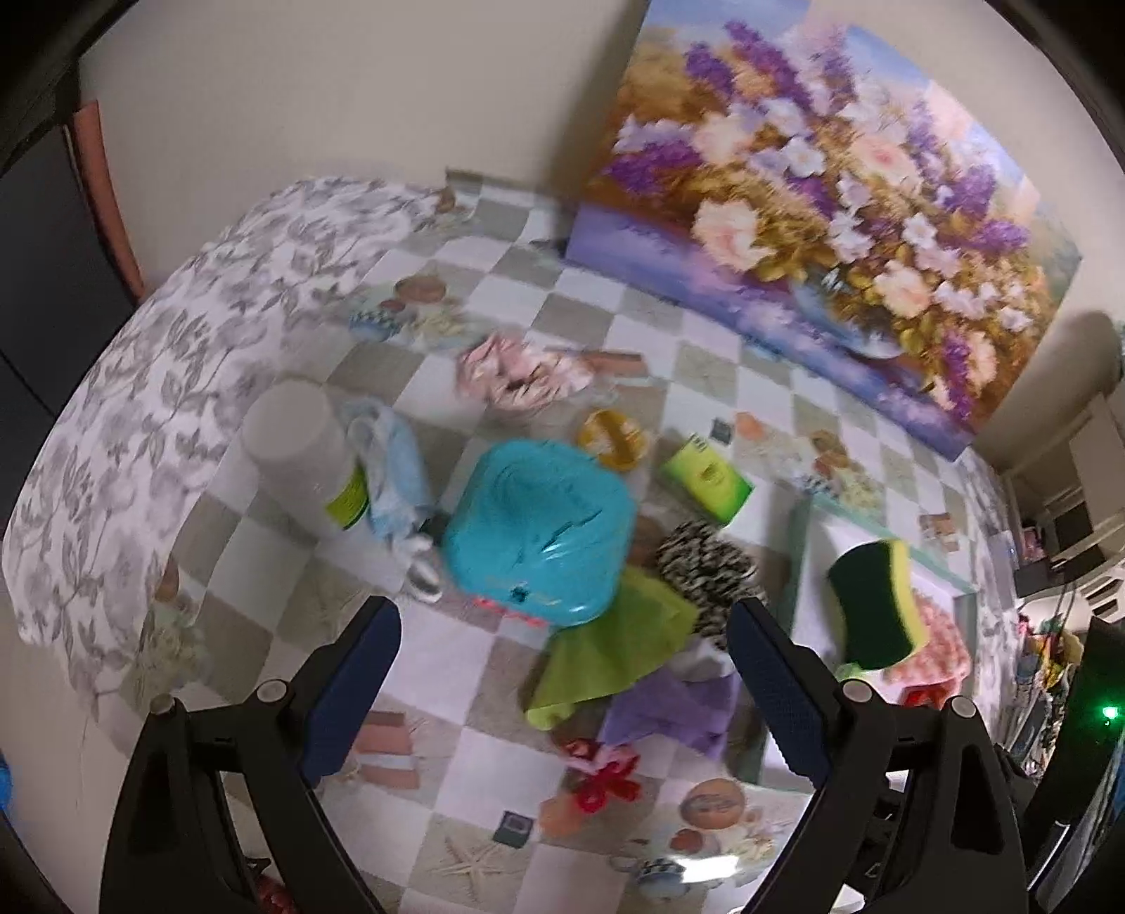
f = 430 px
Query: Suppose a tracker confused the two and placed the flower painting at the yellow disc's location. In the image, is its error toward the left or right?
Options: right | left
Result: left
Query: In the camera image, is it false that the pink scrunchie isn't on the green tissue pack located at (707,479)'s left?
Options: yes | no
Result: yes
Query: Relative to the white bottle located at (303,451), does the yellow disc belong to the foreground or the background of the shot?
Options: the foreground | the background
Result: the background
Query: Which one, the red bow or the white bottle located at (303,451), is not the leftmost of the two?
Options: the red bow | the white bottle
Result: the red bow
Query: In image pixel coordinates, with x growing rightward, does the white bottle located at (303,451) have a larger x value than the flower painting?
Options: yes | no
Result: no
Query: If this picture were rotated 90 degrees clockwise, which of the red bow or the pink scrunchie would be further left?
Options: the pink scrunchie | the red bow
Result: the red bow
